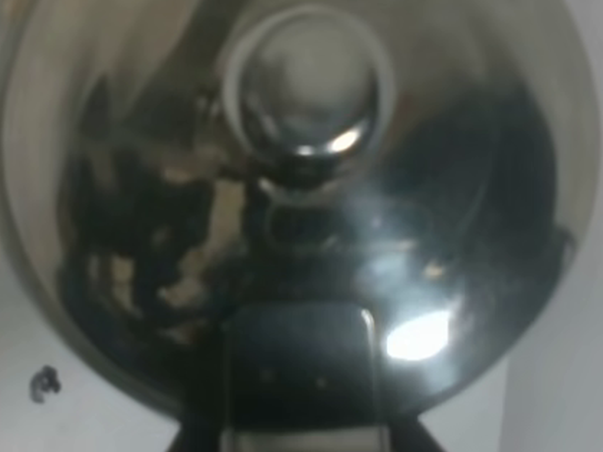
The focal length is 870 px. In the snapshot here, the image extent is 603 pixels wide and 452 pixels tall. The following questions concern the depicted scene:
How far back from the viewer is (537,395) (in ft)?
1.965

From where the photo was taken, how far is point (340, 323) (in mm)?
101

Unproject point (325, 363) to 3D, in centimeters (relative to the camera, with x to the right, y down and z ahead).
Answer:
(0.3, 1.6, 10.0)

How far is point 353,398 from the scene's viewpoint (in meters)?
0.099

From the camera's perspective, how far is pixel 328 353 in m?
0.100

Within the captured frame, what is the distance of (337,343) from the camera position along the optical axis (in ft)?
0.329

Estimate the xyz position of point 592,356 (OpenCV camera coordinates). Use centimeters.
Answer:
(18.4, 8.3, 57.1)

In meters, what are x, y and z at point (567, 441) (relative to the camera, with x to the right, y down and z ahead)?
(0.173, 0.140, 0.584)

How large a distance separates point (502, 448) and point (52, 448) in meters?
0.451

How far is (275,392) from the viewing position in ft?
0.325

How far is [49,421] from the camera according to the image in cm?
22.2

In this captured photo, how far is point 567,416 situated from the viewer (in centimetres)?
58.5

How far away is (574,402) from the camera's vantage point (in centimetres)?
58.1

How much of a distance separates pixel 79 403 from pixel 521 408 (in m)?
0.437
